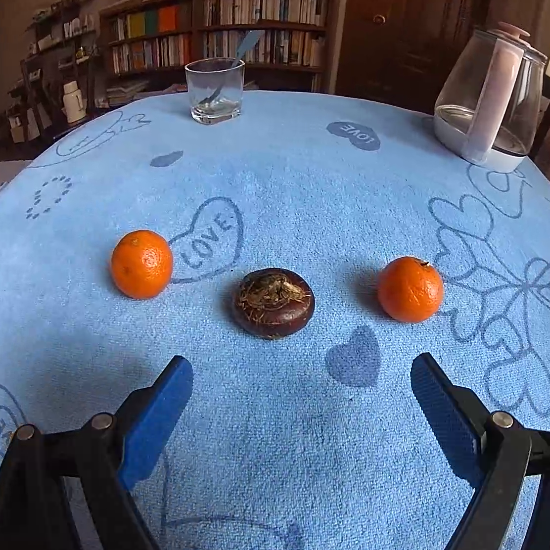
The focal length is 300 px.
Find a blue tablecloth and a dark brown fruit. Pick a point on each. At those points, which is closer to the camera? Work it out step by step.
Blue tablecloth: at (305, 185), depth ≈ 24.8 cm
Dark brown fruit: at (274, 301), depth ≈ 15.0 cm
Comparison: 15.0 < 24.8
Closer: dark brown fruit
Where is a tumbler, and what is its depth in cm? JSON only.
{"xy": [214, 91], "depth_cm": 31.1}
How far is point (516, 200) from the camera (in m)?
0.28
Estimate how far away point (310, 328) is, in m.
0.17
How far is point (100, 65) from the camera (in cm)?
148.2
